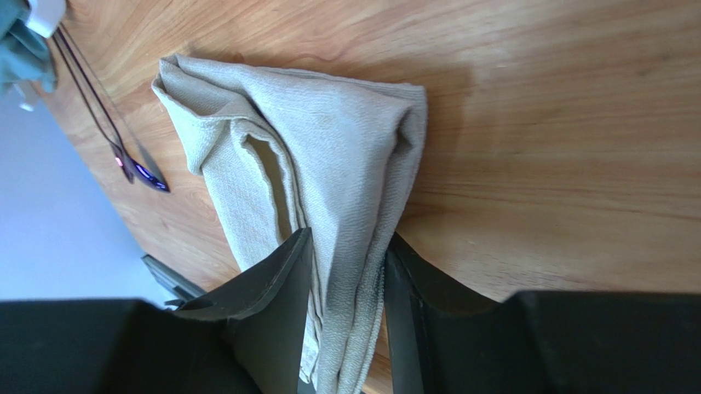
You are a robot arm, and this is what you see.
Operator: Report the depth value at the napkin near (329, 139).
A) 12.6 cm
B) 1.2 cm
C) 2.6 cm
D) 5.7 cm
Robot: A) 12.6 cm
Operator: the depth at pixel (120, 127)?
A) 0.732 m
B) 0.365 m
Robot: B) 0.365 m
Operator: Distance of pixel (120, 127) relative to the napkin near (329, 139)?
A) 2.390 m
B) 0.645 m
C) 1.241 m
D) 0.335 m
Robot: D) 0.335 m
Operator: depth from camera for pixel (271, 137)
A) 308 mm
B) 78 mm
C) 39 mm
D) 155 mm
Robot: D) 155 mm
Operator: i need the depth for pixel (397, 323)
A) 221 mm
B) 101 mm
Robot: B) 101 mm
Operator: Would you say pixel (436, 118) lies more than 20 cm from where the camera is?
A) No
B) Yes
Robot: A) No
